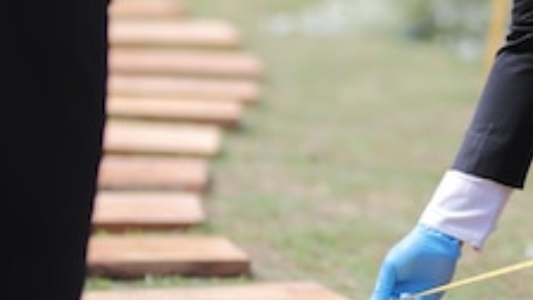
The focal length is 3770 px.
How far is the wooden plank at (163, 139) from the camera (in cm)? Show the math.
Edge pixels: (104, 136), (222, 142)
Real size ≈ 31.0 cm
Size in pixels = √((222 - 104)² + (142 - 136)²) = 118 px
Depth = focal length · real size / size in pixels = 3770 · 31.0 / 118 = 990.4 cm
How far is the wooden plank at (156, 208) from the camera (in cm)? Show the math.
Edge pixels: (93, 210), (205, 210)
Real size ≈ 24.7 cm
Size in pixels = 205 - 93 = 112 px
Depth = focal length · real size / size in pixels = 3770 · 24.7 / 112 = 831.4 cm
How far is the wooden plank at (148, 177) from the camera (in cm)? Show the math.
Edge pixels: (99, 172), (210, 176)
Real size ≈ 26.7 cm
Size in pixels = √((210 - 99)² + (176 - 172)²) = 111 px
Depth = focal length · real size / size in pixels = 3770 · 26.7 / 111 = 906.8 cm
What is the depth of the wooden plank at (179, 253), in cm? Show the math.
Edge pixels: (87, 257), (249, 258)
Real size ≈ 32.6 cm
Size in pixels = √((249 - 87)² + (258 - 257)²) = 162 px
Depth = focal length · real size / size in pixels = 3770 · 32.6 / 162 = 758.7 cm
